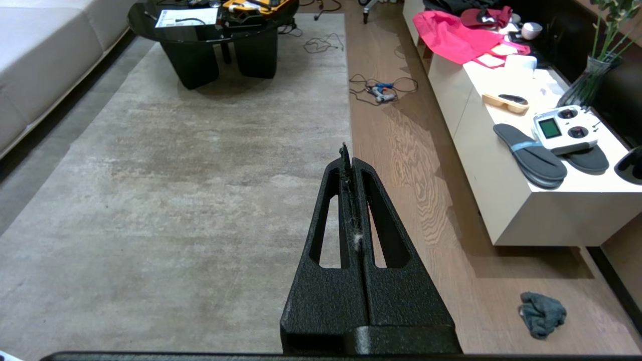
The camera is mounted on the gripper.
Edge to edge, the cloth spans 12.6 cm.
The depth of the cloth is 101.7 cm.
